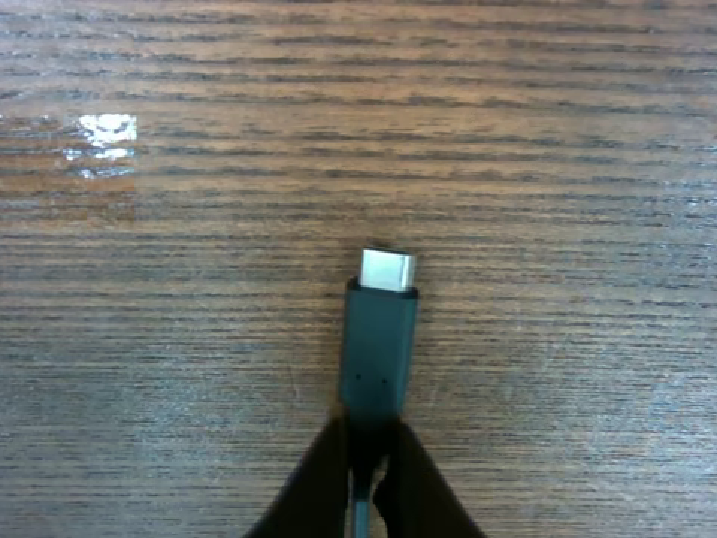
Report the depth value at the spot at 172,313. Answer in a sentence. The spot at 172,313 sits 88 millimetres from the camera.
How far away does the spot at 634,338 sit from the point where this was shot? Answer in a sentence. Along the camera's viewing axis, the spot at 634,338 is 88 millimetres out.
Less than 49 millimetres from the camera: is that where the spot at 469,483 is? no
